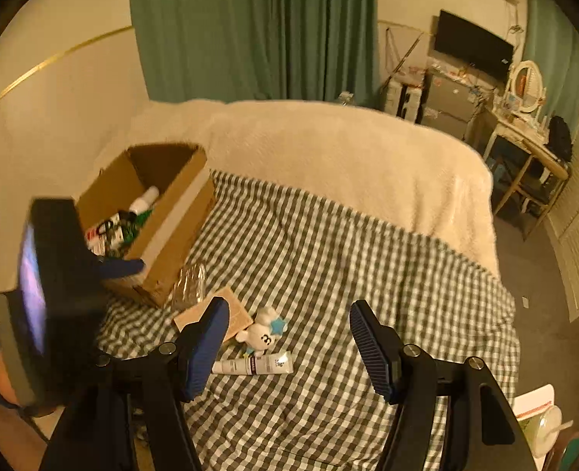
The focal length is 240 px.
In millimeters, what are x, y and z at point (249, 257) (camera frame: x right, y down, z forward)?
(-69, 39, 406)

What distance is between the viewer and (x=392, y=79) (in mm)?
1389

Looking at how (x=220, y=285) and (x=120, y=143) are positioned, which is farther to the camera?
(x=120, y=143)

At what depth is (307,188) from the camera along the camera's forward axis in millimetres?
478

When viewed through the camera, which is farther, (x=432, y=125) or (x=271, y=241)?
(x=432, y=125)

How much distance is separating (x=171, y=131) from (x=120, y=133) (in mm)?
318

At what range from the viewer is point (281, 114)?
60.3 cm

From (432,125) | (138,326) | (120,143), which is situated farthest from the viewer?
(432,125)

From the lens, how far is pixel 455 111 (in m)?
1.30

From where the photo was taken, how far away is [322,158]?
50.2 cm

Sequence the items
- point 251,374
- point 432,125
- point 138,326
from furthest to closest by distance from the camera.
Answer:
point 432,125 → point 138,326 → point 251,374

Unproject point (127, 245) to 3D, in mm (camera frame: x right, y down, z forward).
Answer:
(-275, 16, 335)

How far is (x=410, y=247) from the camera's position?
0.39 meters

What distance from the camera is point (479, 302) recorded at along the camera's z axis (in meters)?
0.30

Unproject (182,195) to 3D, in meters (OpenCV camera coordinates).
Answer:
(-0.172, -0.065, 0.351)

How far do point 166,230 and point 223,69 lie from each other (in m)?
1.55

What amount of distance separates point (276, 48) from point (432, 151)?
2036 millimetres

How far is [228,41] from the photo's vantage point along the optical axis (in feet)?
3.95

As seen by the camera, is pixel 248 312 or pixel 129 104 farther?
pixel 129 104

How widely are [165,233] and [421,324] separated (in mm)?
410

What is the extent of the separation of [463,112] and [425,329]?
185.3 centimetres

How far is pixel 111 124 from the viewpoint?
73.6cm

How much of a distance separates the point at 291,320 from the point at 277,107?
0.60 meters
